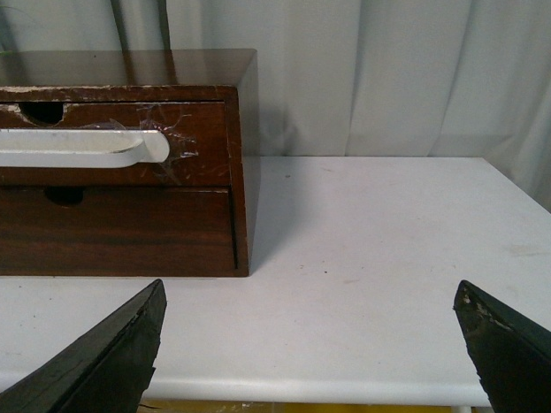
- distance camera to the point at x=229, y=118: 11.9 inches
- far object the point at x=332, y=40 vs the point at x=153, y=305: the point at x=332, y=40
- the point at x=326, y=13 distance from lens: 21.1 inches
